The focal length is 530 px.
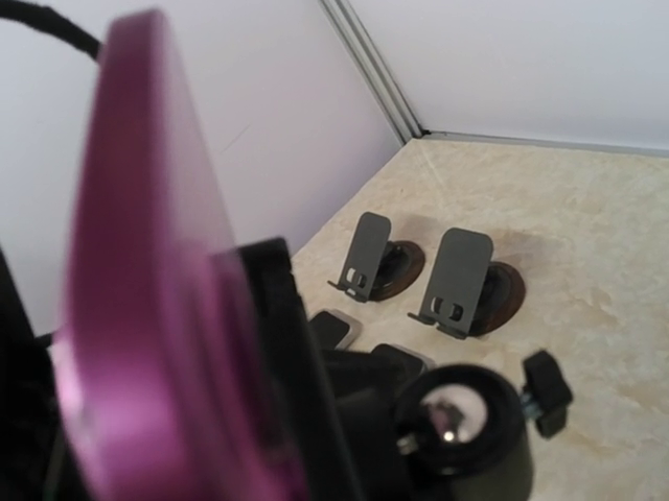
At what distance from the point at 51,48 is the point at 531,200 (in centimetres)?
60.4

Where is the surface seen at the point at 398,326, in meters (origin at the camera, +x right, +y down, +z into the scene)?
(0.073, 0.079, 0.554)

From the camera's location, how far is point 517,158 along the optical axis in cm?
65.7

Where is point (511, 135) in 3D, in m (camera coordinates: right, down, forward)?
(0.261, -0.166, 0.731)

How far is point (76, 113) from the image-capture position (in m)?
0.624

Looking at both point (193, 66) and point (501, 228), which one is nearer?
point (501, 228)

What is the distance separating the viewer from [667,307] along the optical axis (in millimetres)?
392

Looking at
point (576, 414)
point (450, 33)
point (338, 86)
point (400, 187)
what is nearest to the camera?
point (576, 414)

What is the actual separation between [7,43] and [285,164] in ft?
1.372

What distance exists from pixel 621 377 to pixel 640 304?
73 millimetres

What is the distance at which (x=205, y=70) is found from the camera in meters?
0.702

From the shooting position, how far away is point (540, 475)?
13.95 inches

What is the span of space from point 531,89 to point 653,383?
0.417 meters

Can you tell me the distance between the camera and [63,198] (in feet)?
2.089

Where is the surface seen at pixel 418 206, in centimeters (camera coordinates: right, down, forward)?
(11.8, -6.0, 70.1)

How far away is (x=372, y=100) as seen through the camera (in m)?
0.862

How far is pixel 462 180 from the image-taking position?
2.263 ft

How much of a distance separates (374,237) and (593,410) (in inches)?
12.08

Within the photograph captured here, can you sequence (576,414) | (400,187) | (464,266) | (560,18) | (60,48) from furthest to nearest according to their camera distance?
(400,187), (60,48), (560,18), (464,266), (576,414)

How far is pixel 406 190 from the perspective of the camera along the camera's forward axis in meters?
0.748

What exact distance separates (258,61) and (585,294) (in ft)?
1.777

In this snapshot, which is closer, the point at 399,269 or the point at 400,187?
the point at 399,269
